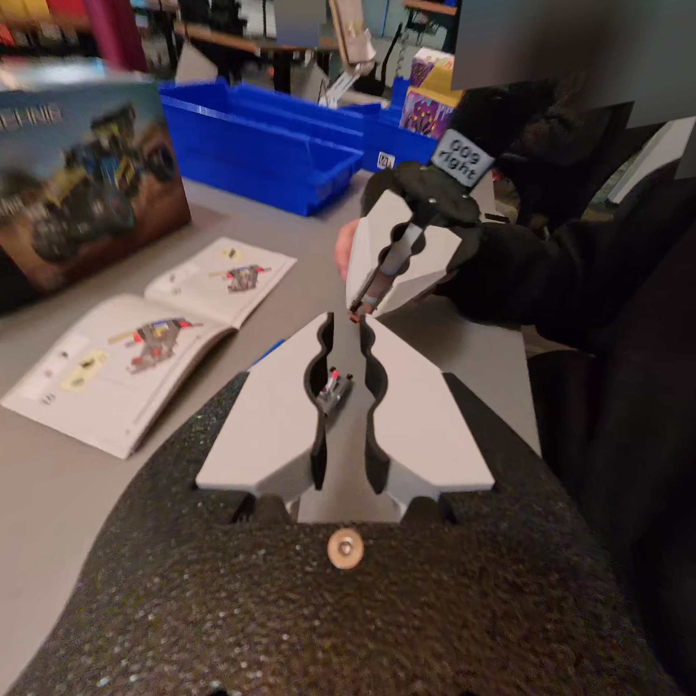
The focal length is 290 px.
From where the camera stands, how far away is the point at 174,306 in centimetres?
28.1

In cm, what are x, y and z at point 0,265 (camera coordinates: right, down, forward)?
(-27.5, -6.6, 23.1)

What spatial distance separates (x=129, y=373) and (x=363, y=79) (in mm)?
4569

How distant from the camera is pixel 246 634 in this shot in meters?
0.041

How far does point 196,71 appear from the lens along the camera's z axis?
242.4 centimetres

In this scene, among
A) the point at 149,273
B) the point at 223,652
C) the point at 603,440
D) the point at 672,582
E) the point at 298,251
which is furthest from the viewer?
the point at 298,251

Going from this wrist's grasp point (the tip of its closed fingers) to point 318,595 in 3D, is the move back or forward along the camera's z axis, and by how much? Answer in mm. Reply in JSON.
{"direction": "back", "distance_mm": 108}

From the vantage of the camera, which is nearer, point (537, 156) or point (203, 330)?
point (203, 330)

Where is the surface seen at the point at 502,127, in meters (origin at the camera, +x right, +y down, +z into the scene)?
(0.100, -0.143, 0.189)

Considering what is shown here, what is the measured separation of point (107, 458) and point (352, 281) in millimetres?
193

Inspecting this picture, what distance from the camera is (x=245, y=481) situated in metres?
0.064

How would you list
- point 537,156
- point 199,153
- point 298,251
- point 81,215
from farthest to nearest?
point 537,156 > point 199,153 > point 298,251 > point 81,215

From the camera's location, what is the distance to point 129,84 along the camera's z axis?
0.874 ft

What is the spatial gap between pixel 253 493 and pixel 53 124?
33.8 cm

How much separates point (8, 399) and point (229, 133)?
38.1 centimetres

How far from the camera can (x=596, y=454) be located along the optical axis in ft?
0.665

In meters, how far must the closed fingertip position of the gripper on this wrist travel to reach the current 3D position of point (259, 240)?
0.290

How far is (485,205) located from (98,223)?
687 mm

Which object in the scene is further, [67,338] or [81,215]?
[81,215]

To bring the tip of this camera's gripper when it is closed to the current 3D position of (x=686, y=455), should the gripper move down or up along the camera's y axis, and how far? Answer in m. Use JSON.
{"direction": "down", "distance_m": 0.076}

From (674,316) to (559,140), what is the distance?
2.946ft

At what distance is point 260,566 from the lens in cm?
4.8

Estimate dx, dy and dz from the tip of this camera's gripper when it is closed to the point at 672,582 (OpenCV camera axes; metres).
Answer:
(0.172, 0.139, 0.002)

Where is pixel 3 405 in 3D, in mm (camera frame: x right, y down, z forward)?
(-236, 39, 200)

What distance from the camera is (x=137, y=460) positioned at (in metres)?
0.191

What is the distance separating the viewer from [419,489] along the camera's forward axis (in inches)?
2.57

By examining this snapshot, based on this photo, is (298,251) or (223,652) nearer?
(223,652)
